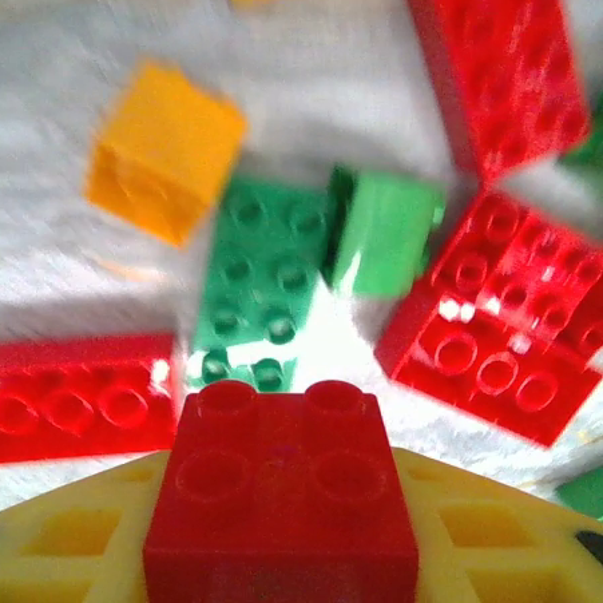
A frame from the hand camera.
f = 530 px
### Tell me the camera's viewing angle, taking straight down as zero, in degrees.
22

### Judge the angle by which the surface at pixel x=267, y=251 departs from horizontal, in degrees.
3

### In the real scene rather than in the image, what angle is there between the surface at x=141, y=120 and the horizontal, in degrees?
42

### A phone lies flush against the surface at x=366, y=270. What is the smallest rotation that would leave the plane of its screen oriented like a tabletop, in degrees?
11

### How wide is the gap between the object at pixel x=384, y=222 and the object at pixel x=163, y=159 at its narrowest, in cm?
3

